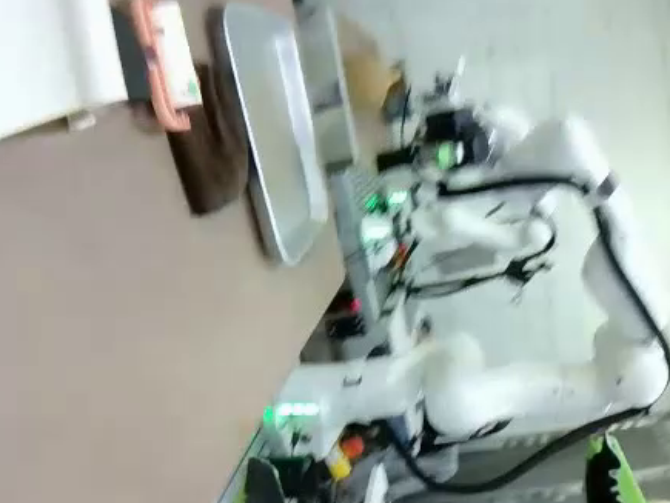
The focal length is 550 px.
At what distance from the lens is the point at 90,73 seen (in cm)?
28.9

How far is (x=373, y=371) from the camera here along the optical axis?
1025 millimetres

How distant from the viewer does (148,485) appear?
1.320 feet

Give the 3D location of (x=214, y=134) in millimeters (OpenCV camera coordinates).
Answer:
(-134, -131, 600)

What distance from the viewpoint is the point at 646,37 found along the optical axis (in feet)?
10.595

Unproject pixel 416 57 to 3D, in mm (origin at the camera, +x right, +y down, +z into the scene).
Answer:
(525, -1331, 3609)

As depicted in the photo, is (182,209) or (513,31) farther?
(513,31)

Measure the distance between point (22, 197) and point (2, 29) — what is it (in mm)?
111

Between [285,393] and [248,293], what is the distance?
1.390ft

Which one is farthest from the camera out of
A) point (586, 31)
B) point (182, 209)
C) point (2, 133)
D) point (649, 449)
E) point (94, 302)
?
point (649, 449)

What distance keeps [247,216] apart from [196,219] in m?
0.135

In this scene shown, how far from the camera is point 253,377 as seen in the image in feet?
2.105

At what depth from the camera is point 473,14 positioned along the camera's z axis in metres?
3.448

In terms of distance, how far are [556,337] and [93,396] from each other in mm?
4091

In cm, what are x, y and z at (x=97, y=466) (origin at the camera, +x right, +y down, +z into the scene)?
(-17.2, 14.6, 35.0)

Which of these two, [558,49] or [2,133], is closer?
[2,133]

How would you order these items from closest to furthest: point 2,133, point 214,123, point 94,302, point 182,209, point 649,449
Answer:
point 2,133, point 94,302, point 182,209, point 214,123, point 649,449

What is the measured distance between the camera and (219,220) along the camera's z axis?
2.042 ft

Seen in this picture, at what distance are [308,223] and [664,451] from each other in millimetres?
4264

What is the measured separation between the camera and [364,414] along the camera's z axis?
1.018m

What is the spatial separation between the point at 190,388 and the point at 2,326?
231 mm

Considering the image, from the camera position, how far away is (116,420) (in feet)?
1.263

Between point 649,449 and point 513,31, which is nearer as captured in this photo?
point 513,31
